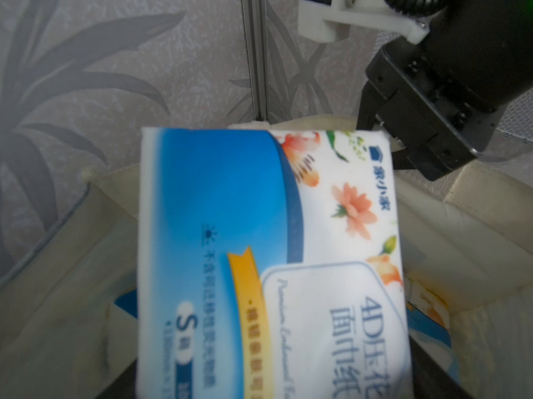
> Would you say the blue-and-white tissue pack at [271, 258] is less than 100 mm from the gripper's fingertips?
Yes
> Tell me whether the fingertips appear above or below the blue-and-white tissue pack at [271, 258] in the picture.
Below
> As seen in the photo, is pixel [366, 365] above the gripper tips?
No
